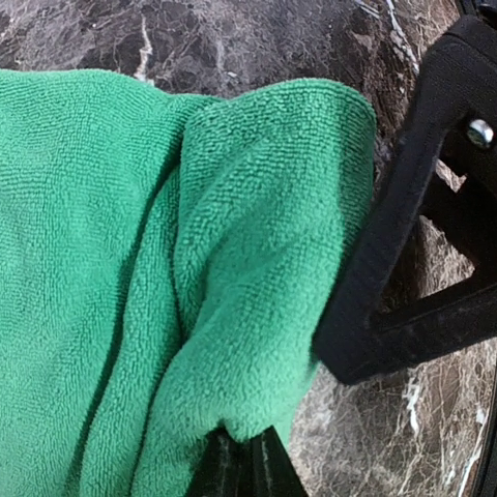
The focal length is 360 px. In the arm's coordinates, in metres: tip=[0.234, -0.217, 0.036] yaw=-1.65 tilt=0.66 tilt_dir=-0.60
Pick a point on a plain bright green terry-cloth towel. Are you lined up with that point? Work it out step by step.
Plain bright green terry-cloth towel: at (132, 245)
Spot straight below the gripper: (222, 416)
Gap right in the picture ≈ -0.030 m
Gap up in the picture ≈ 0.057 m
Picture right, in the arm's axes = (cos(yaw), sin(yaw)) = (cos(-1.65), sin(-1.65)) = (-0.079, -0.997)
Picture up, in the arm's axes = (-sin(yaw), cos(yaw)) = (0.997, -0.079)
Move = gap right × picture right + gap up × picture up = -0.030 × (-0.079, -0.997) + 0.057 × (0.997, -0.079) = (0.059, 0.025) m
New position = tip + move = (0.234, -0.217) + (0.059, 0.025) = (0.293, -0.192) m
Distance to move = √(0.059² + 0.025²) = 0.064 m
Lined up (within 0.02 m)? 0.064 ≥ 0.02, so no
